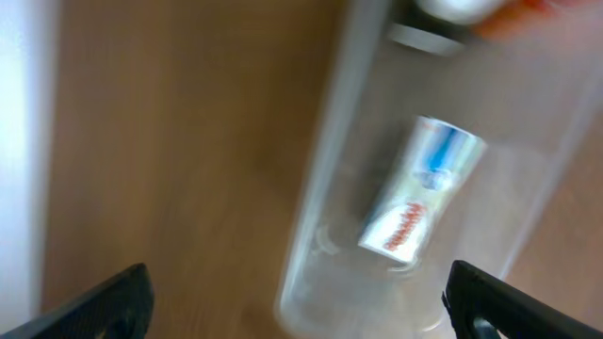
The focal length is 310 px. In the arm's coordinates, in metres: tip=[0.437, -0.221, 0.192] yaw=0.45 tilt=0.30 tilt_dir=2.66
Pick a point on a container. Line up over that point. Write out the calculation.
Container: at (513, 89)
Going straight down, the gripper lands at: (340, 162)
Offset right in the image ≈ 0.141 m
Offset up in the image ≈ 0.067 m
Image right, in the arm's axes = (cos(yaw), sin(yaw)) = (cos(0.45), sin(0.45)) = (0.900, 0.435)
Image up, in the arm's axes = (-sin(yaw), cos(yaw)) = (-0.435, 0.900)
Move = offset right * image right + offset up * image up = 0.141 * (0.900, 0.435) + 0.067 * (-0.435, 0.900) = (0.098, 0.122) m
Target = tip + move = (0.437, -0.221) + (0.098, 0.122) = (0.535, -0.099) m
Distance to move = sqrt(0.098^2 + 0.122^2) = 0.156 m
Lined up to begin with (within 0.02 m)? 0.156 >= 0.02, so no
